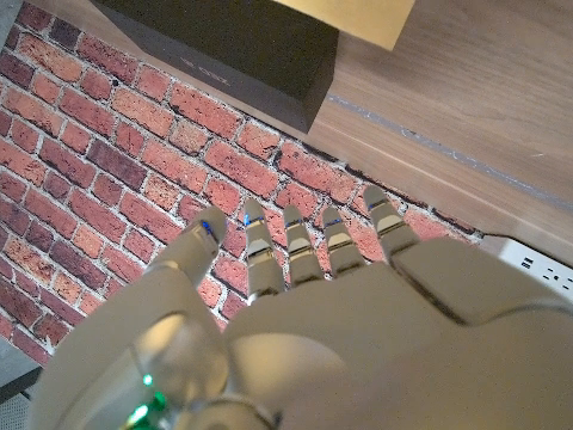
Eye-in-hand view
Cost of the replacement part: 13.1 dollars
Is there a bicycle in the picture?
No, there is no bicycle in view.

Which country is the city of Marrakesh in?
Marrakesh is in Morocco.

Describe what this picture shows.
A metallic-looking robot hand with its fingers extended is seen over a red brick-patterned surface, next to a wood-grain surface with a dark box and a white power outlet strip.

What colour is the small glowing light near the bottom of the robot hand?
Green

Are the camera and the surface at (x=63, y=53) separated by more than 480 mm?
yep

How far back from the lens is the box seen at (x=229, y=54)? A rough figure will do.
202 mm

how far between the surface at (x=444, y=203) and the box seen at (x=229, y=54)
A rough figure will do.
430 mm

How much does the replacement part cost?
13.1 dollars

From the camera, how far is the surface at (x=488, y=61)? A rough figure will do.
163 mm

